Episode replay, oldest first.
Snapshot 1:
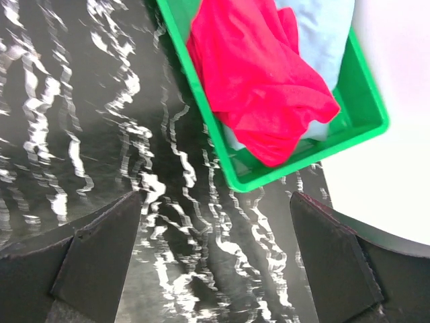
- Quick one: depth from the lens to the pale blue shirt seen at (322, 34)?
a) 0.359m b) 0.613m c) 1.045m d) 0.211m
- a
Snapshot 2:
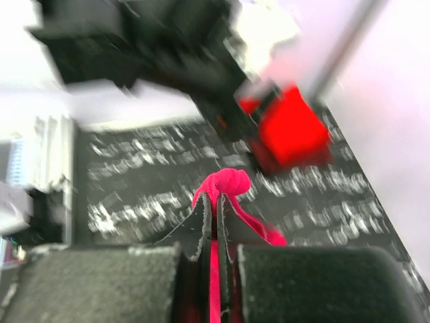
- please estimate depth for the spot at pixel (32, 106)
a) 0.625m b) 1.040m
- a
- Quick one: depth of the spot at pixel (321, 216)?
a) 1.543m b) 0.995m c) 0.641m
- c
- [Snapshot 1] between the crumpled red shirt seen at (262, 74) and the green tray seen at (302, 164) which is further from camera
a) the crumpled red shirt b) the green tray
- b
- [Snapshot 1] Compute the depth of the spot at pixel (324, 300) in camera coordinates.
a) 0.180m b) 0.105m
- b
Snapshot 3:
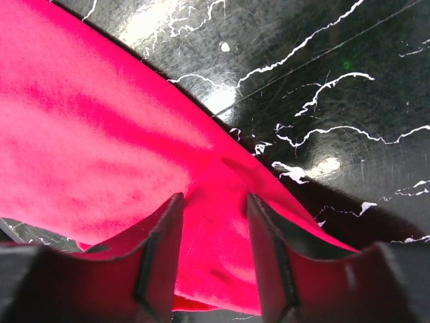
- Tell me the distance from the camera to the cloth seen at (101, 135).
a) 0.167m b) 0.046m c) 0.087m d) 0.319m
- a
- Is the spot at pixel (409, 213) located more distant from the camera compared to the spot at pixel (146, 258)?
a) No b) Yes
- b
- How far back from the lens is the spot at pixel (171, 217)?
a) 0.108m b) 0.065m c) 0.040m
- a
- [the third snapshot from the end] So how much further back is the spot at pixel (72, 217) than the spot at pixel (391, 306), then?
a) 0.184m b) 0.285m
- b
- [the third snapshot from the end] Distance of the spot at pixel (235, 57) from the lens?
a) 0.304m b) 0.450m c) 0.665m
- a
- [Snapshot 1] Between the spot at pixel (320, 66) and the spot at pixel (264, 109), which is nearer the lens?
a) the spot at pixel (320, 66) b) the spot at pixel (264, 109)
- b
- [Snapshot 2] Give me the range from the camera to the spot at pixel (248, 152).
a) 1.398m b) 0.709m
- b
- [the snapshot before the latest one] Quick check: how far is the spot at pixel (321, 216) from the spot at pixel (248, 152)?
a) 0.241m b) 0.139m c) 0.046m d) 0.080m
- a
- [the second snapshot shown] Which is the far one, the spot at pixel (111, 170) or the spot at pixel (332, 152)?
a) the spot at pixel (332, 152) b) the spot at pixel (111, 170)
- a
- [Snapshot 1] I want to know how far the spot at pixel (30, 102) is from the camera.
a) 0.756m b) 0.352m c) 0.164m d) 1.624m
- b
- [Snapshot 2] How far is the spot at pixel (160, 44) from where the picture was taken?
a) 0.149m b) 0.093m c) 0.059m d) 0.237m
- d
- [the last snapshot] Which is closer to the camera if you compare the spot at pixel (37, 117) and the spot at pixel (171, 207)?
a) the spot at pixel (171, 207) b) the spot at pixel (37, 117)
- a
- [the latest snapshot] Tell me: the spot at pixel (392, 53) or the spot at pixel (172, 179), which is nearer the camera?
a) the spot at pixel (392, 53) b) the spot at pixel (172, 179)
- a
